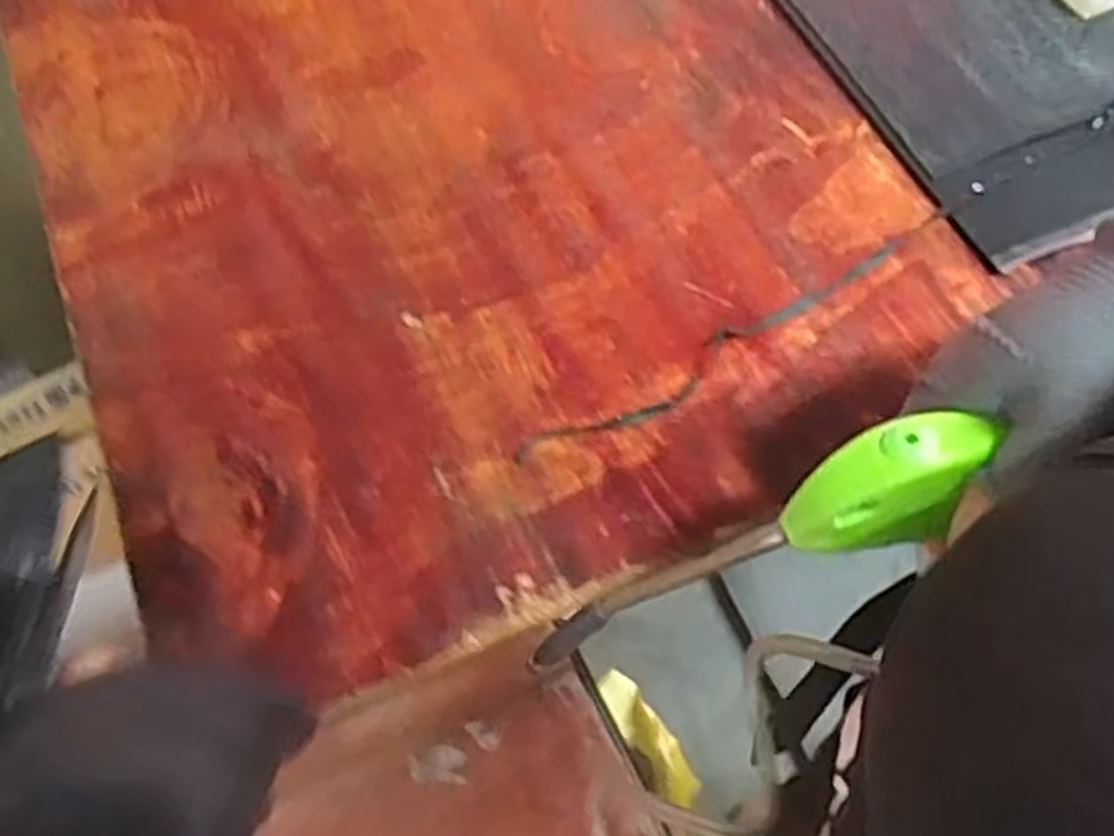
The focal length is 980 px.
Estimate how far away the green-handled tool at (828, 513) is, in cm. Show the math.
Edges: (530, 662), (1003, 429)
Actual span parallel to the image plane: about 17.0 cm
Apparent span = sqrt((1003 - 530)^2 + (662 - 429)^2) = 527 px
Depth = focal length * actual span / apparent span = 980 * 17.0 / 527 = 31.6 cm
